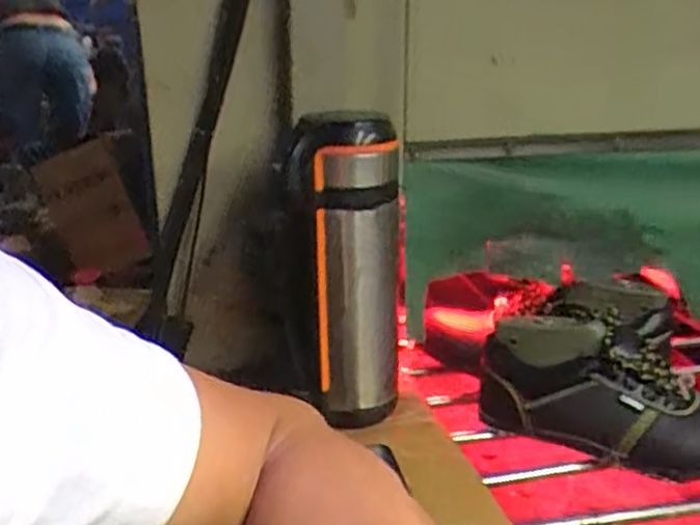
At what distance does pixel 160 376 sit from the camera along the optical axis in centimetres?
30.2

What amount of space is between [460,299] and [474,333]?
11.8cm

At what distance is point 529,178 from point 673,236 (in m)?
0.23

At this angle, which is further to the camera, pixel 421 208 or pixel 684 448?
pixel 421 208

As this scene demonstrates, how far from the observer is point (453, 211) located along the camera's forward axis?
822mm

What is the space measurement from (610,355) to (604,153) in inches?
10.60

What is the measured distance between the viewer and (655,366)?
66.9 centimetres

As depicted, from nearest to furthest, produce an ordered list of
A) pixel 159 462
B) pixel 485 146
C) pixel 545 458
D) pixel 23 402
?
1. pixel 23 402
2. pixel 159 462
3. pixel 545 458
4. pixel 485 146

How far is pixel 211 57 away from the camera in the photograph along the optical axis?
0.65 m

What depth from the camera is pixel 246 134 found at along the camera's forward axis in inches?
26.09

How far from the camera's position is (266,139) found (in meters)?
0.66

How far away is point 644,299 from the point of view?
2.710 ft

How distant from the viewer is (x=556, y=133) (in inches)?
31.95

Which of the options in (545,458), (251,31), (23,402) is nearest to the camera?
(23,402)

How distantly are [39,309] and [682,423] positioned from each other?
0.57m

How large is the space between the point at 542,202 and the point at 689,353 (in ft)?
0.99

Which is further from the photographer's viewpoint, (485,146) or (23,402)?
(485,146)

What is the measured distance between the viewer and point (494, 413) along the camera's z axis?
72.4 centimetres

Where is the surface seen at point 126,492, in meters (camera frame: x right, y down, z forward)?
(-0.079, 0.081, 0.262)

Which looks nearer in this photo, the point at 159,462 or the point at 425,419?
the point at 159,462

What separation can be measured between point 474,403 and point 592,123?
32.0 cm

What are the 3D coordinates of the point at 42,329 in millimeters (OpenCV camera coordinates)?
(-108, 24, 261)

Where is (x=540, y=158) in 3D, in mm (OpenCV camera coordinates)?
(212, -116, 826)
